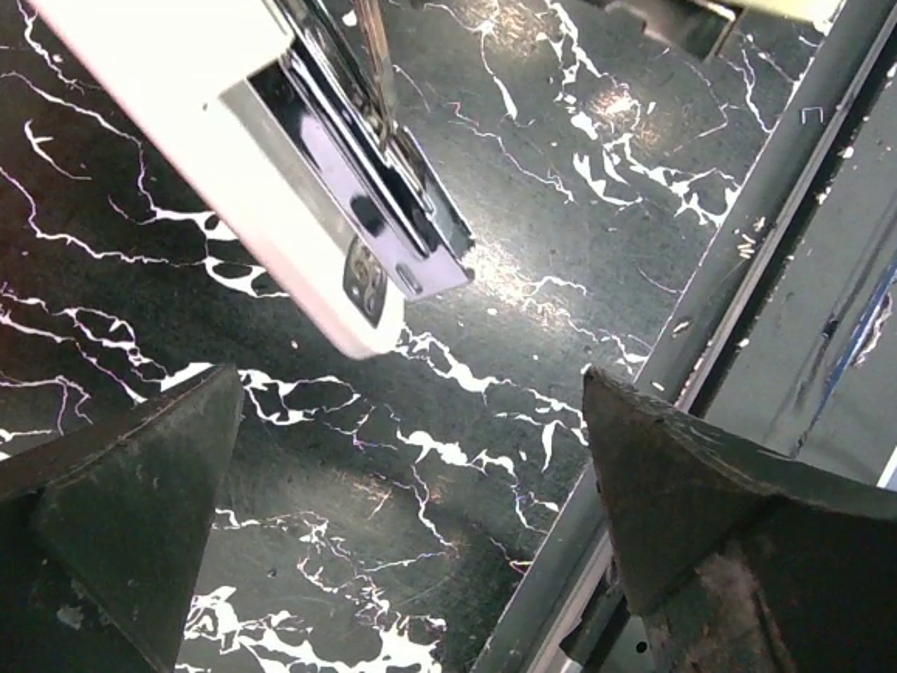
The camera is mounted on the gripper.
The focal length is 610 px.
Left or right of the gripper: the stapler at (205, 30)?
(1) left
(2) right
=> 1
